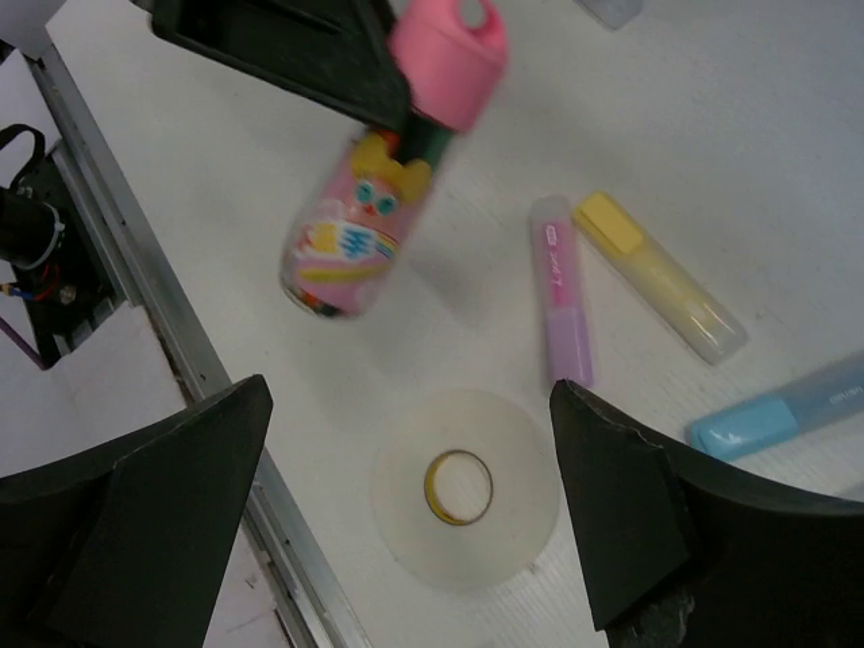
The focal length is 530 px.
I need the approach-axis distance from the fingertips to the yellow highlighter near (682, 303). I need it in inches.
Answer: About 4.1 in
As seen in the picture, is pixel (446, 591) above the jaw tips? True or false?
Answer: False
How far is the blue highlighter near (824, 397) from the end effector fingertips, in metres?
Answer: About 0.211 m
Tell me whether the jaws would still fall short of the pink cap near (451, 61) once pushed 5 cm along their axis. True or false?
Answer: True
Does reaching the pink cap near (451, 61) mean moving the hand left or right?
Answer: Right
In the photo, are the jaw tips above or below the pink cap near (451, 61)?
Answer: Below
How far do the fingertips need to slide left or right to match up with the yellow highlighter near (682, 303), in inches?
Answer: 5.4 in to the right
